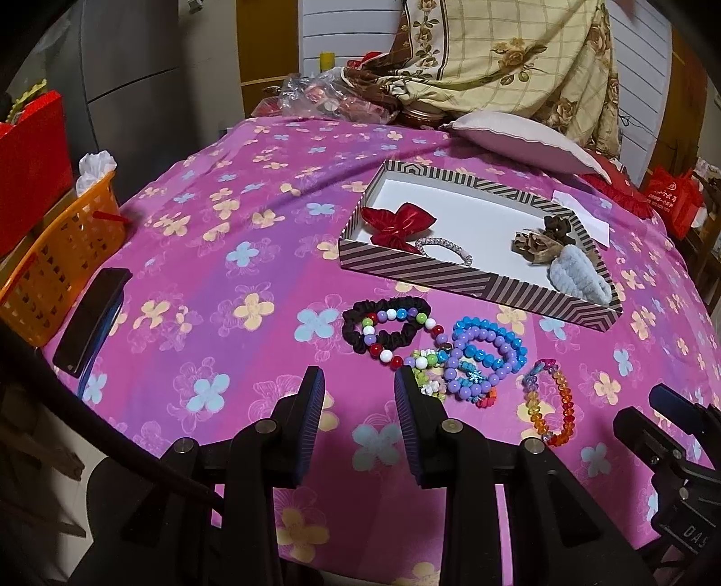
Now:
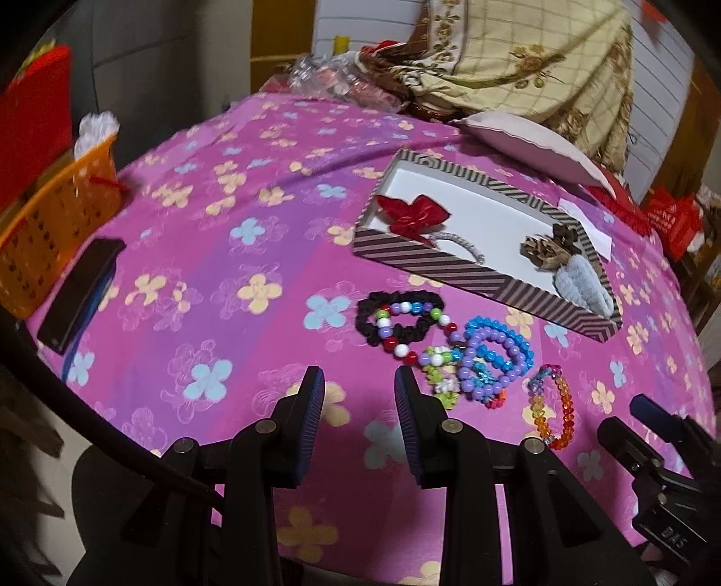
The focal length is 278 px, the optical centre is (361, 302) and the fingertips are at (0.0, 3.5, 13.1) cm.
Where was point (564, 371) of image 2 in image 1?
[561, 365]
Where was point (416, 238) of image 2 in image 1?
[400, 246]
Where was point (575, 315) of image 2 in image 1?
[570, 307]
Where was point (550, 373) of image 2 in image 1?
[544, 367]
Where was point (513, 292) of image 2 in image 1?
[502, 289]
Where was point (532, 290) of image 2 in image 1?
[521, 285]
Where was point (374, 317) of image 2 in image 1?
[360, 326]
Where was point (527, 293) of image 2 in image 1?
[516, 289]
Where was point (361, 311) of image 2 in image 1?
[346, 321]
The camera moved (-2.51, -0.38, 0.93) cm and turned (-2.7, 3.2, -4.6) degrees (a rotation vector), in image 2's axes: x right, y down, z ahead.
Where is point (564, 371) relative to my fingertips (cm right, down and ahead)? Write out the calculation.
In image 1: (561, 365)
Lens distortion: too large to triangulate
Estimated depth: about 21.7 cm
Right of the camera: about 20.4 cm
Down from the camera: about 6.9 cm
From the fingertips = (right, down, depth) - fingertips = (20.4, 6.9, 21.7) - (0.0, 3.5, 13.1) = (20.4, 3.4, 8.6) cm
If I closed now, would that point be between the fingertips? no
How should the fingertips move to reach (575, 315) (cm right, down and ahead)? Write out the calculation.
In image 1: (570, 307)
Lens distortion: too large to triangulate
Estimated depth: about 23.0 cm
Right of the camera: about 22.8 cm
Down from the camera: about 1.4 cm
From the fingertips = (right, down, depth) - fingertips = (22.8, 1.4, 23.0) - (0.0, 3.5, 13.1) = (22.8, -2.1, 9.9) cm
If I closed now, would that point be between the fingertips? no
